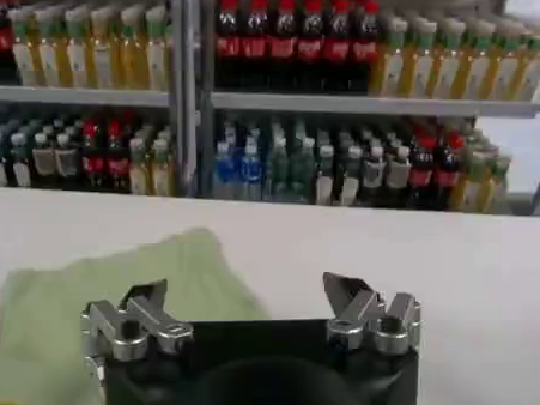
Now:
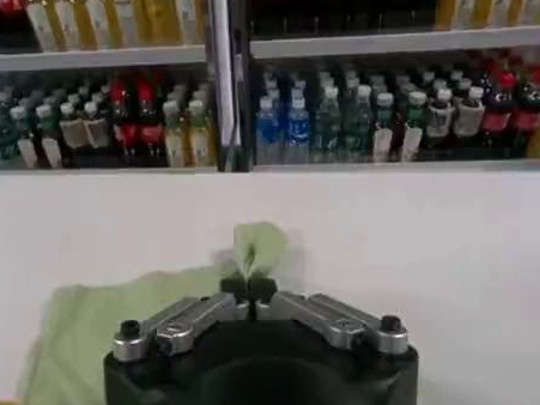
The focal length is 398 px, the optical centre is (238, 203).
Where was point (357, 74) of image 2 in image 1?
[304, 128]
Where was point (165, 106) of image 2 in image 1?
[132, 142]
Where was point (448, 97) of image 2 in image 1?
[380, 154]
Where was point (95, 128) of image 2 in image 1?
[65, 158]
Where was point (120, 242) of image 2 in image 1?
[61, 238]
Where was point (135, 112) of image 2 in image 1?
[104, 145]
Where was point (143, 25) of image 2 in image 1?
[117, 71]
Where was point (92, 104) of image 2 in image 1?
[65, 136]
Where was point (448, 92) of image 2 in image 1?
[380, 150]
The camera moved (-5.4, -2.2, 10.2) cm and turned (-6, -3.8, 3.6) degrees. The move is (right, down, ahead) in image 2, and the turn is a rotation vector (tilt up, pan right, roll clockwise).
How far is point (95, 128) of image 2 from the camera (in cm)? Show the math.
In image 1: (65, 158)
Lens distortion: small
Corrected for the turn = (65, 158) rotated by (6, 3.8, -3.6) degrees = (89, 127)
Disparity in x = 89 - 95 = -6 px, too small to triangulate
Estimated depth ≈ 107.4 cm
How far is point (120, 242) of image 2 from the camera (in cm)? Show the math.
In image 1: (61, 238)
Lens distortion: small
Corrected for the turn = (61, 238) rotated by (6, 3.8, -3.6) degrees = (94, 206)
Disparity in y = 206 - 242 = -36 px
Pixels from centre = 206 - 203 = 3 px
Depth = (focal length · move down - pixels from centre · move ahead) / disparity = (398 · (-2.2) - 3 · 10.2) / (-36) = (-875.6 - 30.6) / (-36) = -906.2 / (-36) = 25.2 cm
